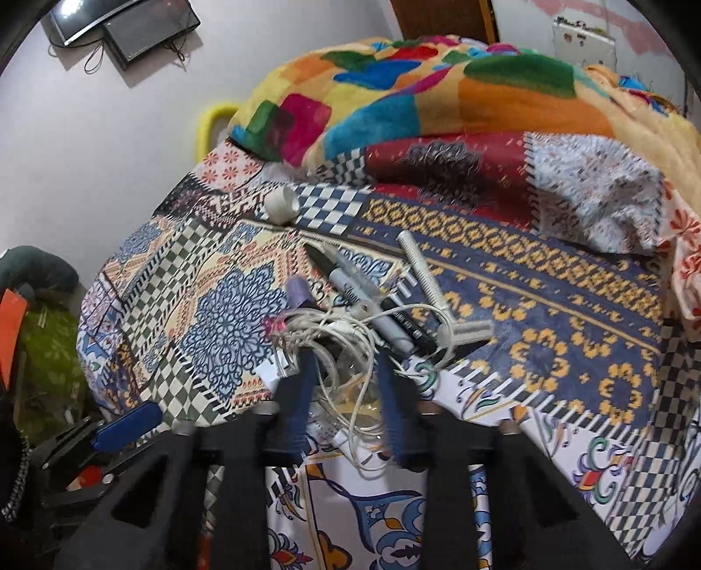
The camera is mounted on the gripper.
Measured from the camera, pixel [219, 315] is 0.238 m away.
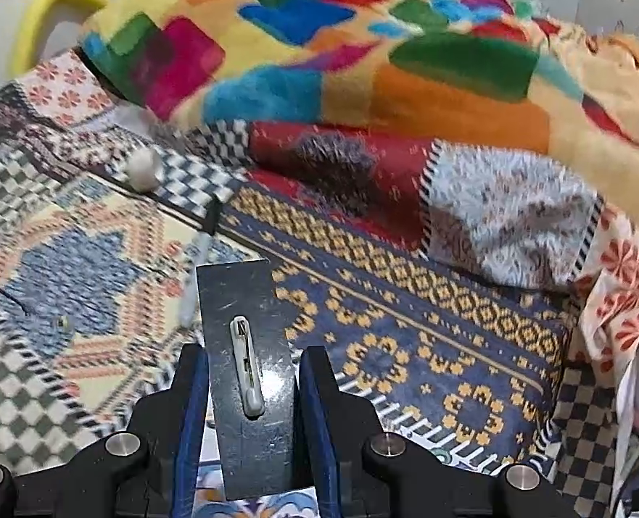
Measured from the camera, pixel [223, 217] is 0.368 m away.
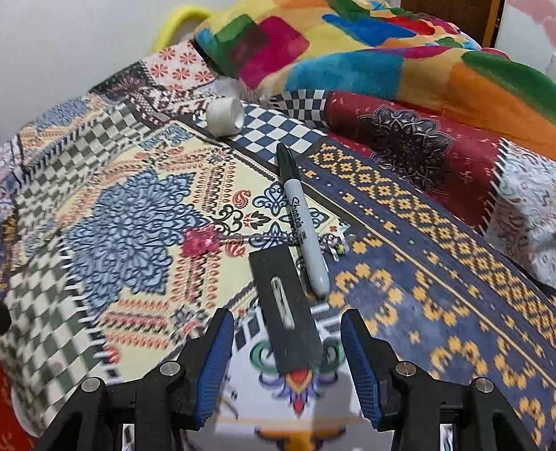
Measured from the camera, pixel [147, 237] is 0.183 m away.
